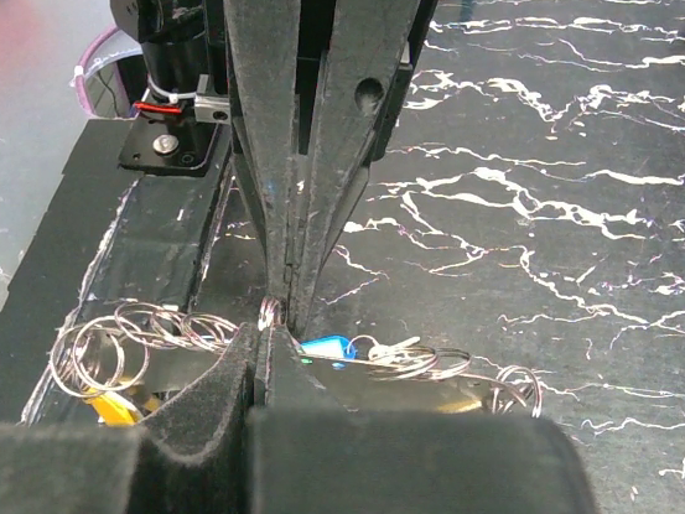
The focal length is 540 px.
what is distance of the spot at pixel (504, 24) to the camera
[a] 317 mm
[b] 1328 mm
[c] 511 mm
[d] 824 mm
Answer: c
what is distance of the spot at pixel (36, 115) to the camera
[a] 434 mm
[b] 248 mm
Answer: a
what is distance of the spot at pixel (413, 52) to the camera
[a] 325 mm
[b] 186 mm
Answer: b
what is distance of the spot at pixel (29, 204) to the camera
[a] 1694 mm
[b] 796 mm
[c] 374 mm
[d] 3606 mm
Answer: c
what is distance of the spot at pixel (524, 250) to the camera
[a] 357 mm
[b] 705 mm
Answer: a
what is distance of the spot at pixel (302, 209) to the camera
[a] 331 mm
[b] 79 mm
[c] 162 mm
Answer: c
